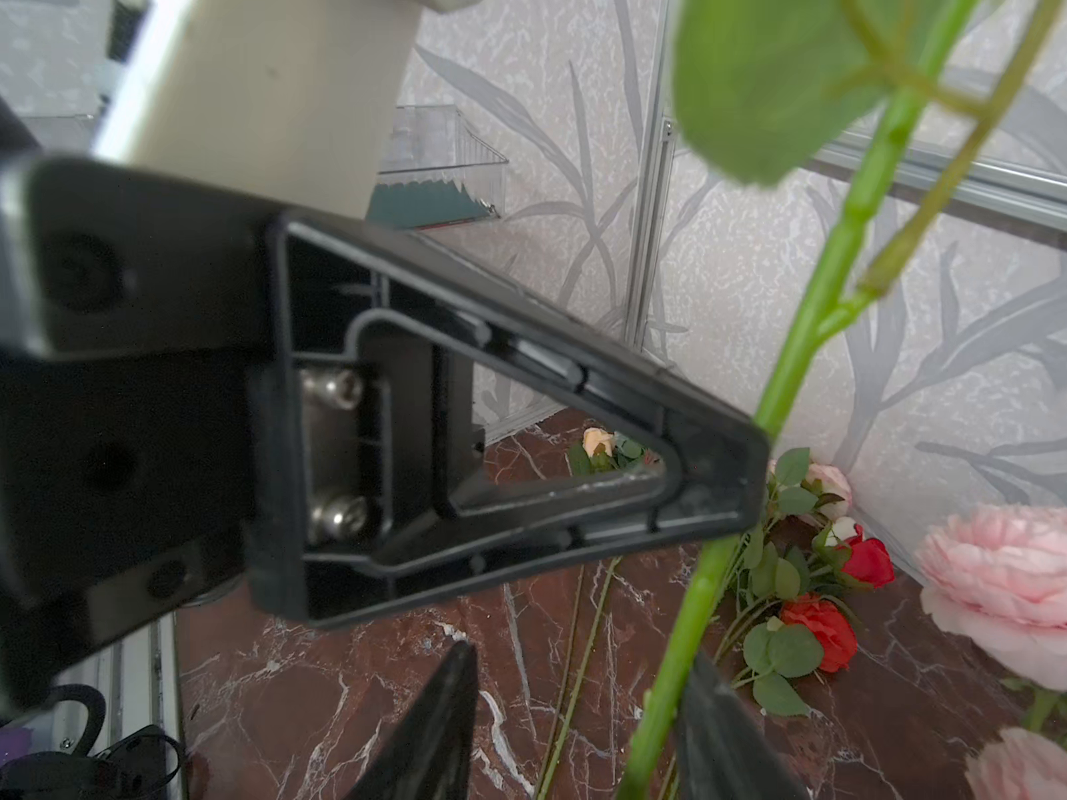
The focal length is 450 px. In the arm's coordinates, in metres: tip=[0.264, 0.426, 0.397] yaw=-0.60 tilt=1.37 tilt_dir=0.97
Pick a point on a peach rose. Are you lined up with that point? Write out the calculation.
Peach rose: pixel (1040, 587)
Where the gripper would land, going straight down: (562, 661)
Offset right in the image ≈ 0.178 m
Offset up in the image ≈ 0.047 m
Image right, in the arm's axes = (cos(yaw), sin(yaw)) = (cos(-0.60), sin(-0.60)) = (0.825, -0.565)
Image up, in the arm's axes = (-sin(yaw), cos(yaw)) = (0.565, 0.825)
Move = offset right × image right + offset up × image up = 0.178 × (0.825, -0.565) + 0.047 × (0.565, 0.825) = (0.173, -0.062) m
Goal = tip + move = (0.264, 0.426) + (0.173, -0.062) = (0.437, 0.364) m
Length of the move = √(0.173² + (-0.062)²) = 0.184 m
Lined up (within 0.02 m)? 0.184 ≥ 0.02, so no
